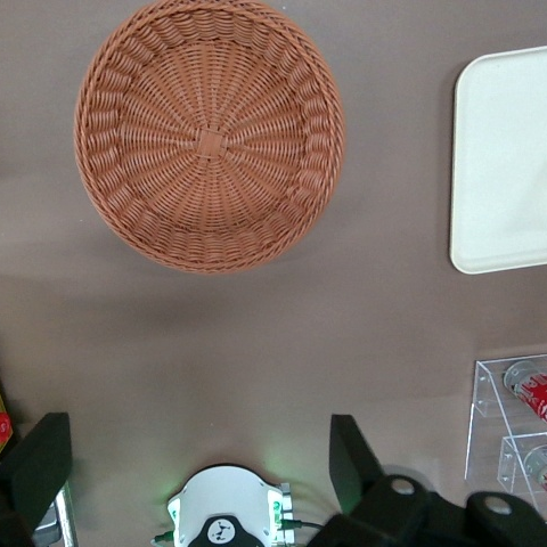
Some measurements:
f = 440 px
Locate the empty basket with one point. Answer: 210,132
